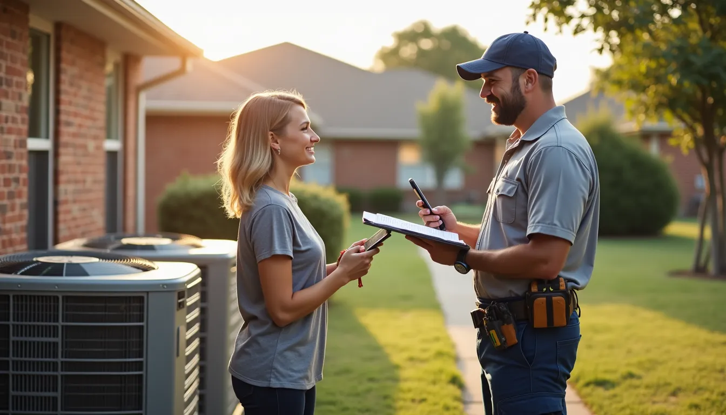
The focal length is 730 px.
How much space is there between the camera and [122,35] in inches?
286

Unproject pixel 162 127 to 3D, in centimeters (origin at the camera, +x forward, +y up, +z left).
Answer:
(1791, 197, 493)

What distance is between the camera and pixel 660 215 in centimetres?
2023

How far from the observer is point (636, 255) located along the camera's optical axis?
15.5m

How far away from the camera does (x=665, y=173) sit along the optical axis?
66.3 ft

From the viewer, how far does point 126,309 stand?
2982 mm

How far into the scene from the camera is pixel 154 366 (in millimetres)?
3018

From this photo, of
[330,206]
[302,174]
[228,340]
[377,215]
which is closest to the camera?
[377,215]

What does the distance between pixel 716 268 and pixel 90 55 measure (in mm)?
10434

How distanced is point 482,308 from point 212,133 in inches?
608

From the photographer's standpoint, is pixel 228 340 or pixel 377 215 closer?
pixel 377 215

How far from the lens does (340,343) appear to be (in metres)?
7.36

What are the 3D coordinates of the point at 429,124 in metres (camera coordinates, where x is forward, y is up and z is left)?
(28.06, 3.22, -2.55)

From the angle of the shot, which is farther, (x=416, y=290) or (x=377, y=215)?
(x=416, y=290)

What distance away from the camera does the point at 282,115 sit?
2.84m

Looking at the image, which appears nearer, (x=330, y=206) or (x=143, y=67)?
(x=330, y=206)

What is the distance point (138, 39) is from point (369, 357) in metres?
4.01

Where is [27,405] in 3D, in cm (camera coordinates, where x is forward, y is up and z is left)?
(295, -80, 136)

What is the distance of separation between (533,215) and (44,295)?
196cm

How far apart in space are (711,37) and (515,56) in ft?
31.0

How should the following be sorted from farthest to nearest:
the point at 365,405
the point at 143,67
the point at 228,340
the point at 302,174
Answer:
the point at 302,174 > the point at 143,67 > the point at 365,405 > the point at 228,340

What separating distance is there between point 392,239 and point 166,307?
54.6 feet

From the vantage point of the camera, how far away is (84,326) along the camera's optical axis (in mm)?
2945
